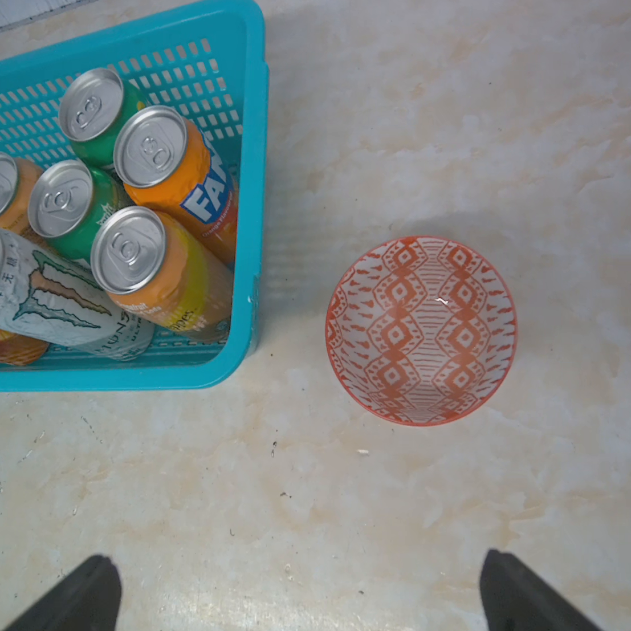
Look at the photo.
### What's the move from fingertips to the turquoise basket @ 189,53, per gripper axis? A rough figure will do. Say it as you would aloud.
Nine centimetres left, fourteen centimetres up, thirty centimetres forward

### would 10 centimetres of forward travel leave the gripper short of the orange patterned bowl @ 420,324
Yes

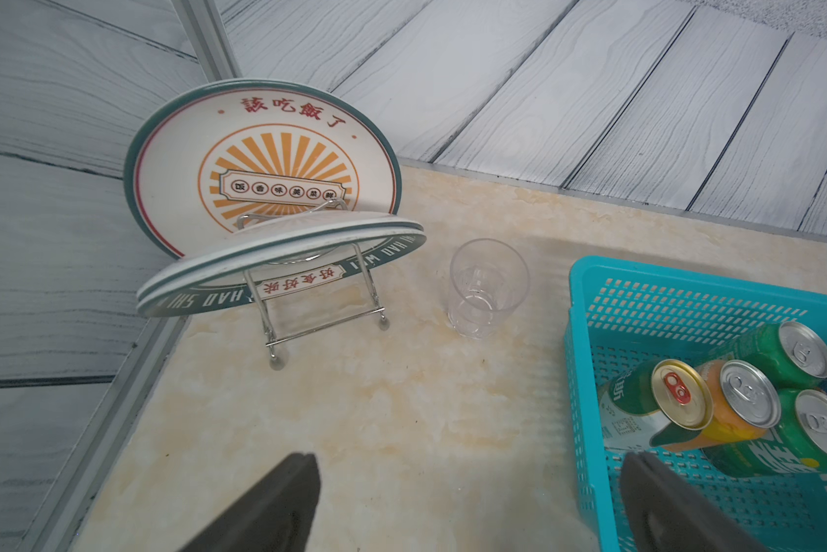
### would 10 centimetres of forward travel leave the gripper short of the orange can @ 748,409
Yes

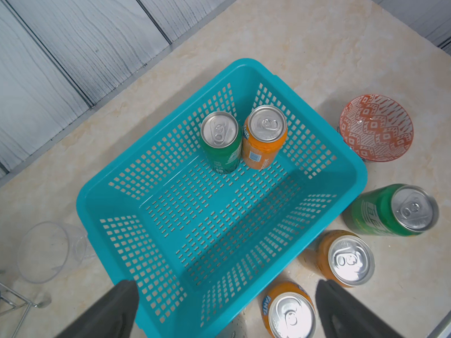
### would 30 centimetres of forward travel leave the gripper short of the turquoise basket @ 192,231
No

